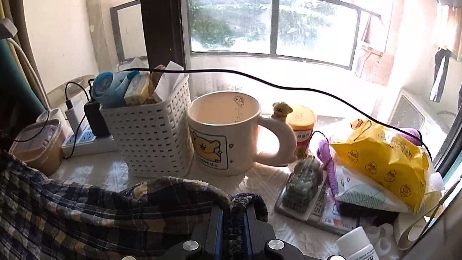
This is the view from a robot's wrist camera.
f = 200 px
In a top-to-bottom list of what's in the photo, would the white bottle near (355,245) be placed after the bear mug?
=> Yes
If you subtract the horizontal image position of the bear mug from that of the white bottle near (355,245), measured from the left edge, is the result positive?
=> Yes
Suppose a gust pushed the white bottle near (355,245) leftward in the camera's view. Would that bring it nearer to the bear mug side to side?
=> Yes
Trimming the image upward from its lower edge, which of the bear mug or the white bottle near (355,245) is the first to be trimmed off?
=> The white bottle
If a sensor reports each object's distance from the lens in meters, which reading would be lower, the bear mug or the white bottle near (355,245)?
=> The white bottle
